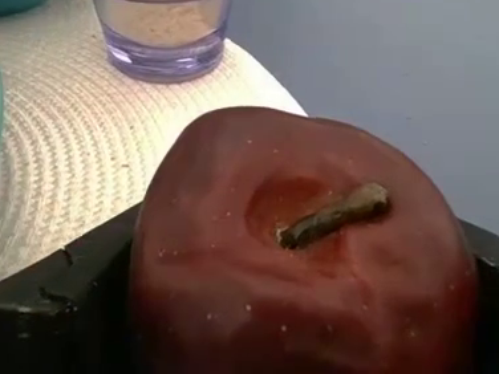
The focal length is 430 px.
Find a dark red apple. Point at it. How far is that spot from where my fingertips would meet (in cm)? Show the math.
Where the fingertips would meet: at (274, 209), depth ≈ 10.9 cm
Dark red apple: at (303, 268), depth ≈ 6.4 cm
Forward = object depth - fingertip depth = 6.4 - 10.9 = -4.5 cm
Right of the fingertips ≈ 0.0 cm
Down from the fingertips ≈ 0.1 cm
Straight-line distance = √(forward² + right² + down²) = √((-4.5)² + 0.0² + 0.1²) = 4.5 cm
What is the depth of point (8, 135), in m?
0.164
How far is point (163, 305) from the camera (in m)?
0.063
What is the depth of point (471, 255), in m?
0.071
